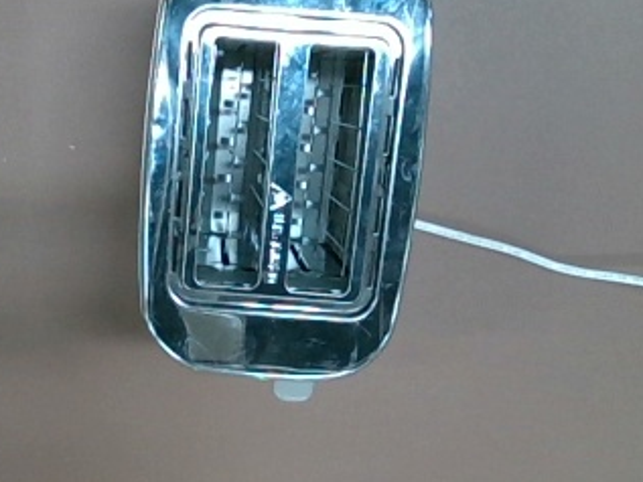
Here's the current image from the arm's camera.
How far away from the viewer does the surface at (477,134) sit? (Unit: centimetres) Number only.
63.1
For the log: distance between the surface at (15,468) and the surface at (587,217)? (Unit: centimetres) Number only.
51.1
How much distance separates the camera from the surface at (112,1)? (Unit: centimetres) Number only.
57.1
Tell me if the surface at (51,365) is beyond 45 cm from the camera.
yes
